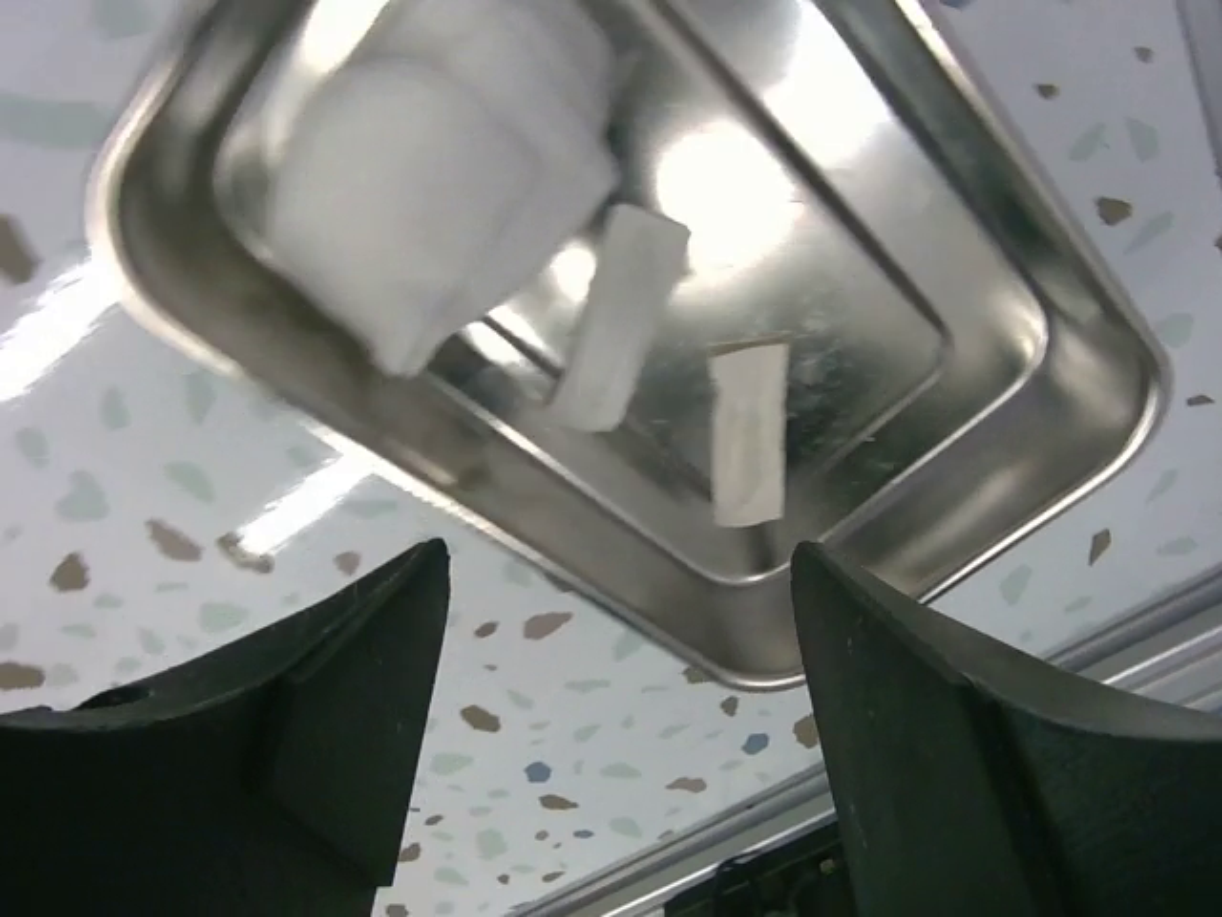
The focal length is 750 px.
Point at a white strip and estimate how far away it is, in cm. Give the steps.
Location: (642, 262)
Edge pixels: (588, 430), (656, 214)
Apparent size = sqrt((656 - 588)^2 + (430 - 214)^2) = 226 px
Actual size ≈ 6.9 cm
Distance = focal length * actual size / apparent size = 750 * 6.9 / 226 = 22.9 cm
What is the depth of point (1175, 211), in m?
0.218
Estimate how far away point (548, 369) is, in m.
0.227
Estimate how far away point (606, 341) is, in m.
0.222
